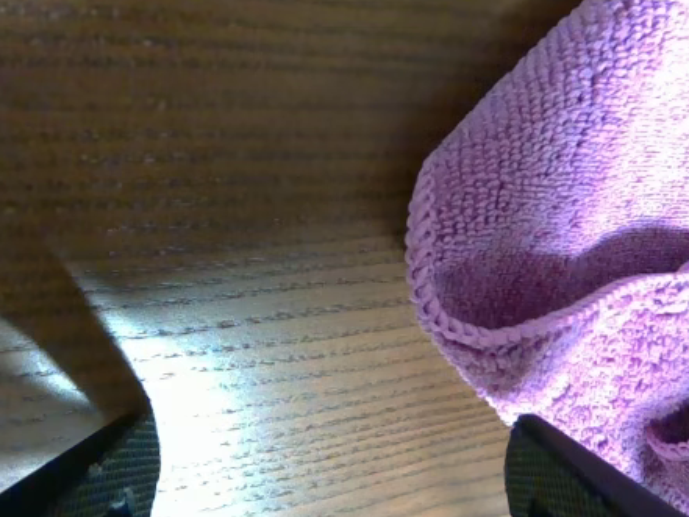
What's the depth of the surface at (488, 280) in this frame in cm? Maybe 9.6 centimetres.
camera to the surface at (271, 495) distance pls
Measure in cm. I'd say 11.3 centimetres.
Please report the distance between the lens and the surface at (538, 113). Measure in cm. That's 8.7 centimetres.
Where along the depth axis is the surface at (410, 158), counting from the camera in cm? Depth: 9.4 centimetres.
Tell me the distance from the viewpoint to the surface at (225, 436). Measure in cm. About 10.2 centimetres.
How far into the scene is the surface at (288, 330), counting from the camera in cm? Its depth is about 9.8 centimetres.
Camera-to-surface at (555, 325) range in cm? Maybe 9.4 centimetres.
